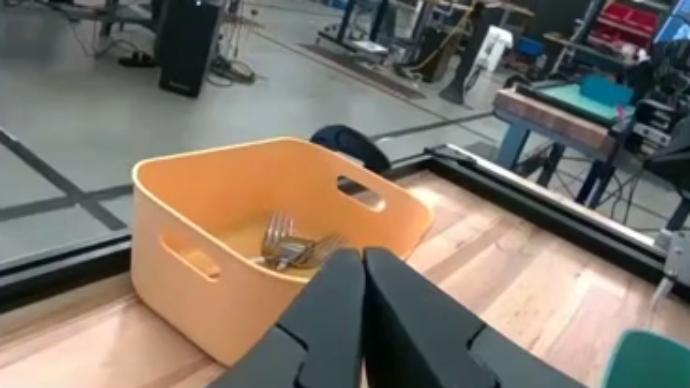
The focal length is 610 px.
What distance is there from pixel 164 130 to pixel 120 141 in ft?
1.083

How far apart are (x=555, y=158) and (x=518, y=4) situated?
2.474 m

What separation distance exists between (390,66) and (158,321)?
5229mm

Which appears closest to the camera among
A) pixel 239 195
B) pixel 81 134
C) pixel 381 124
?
pixel 239 195

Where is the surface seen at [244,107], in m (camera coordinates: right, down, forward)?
(-0.632, -0.542, 3.772)

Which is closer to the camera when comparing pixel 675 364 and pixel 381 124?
pixel 675 364

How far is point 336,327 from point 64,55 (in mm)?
3989

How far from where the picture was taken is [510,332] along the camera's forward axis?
19.73 inches

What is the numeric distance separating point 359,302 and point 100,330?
30.1 cm

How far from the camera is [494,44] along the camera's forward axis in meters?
4.974

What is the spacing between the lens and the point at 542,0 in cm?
482.3

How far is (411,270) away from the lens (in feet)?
0.314

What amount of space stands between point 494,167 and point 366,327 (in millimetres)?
839

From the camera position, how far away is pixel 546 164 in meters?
2.877

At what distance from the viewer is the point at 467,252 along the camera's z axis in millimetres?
621

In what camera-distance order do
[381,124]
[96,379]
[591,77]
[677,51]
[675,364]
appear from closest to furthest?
[96,379], [675,364], [677,51], [591,77], [381,124]

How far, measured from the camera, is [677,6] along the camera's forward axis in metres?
2.720

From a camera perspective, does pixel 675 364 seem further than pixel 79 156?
No

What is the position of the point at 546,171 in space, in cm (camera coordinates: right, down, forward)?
(93.3, -10.7, 287.7)

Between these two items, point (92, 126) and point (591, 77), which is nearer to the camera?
point (591, 77)

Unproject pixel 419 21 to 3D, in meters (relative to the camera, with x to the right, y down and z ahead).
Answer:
(0.618, -1.454, 5.107)

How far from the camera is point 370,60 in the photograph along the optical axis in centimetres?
536.0

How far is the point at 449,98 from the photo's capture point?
5.212 m
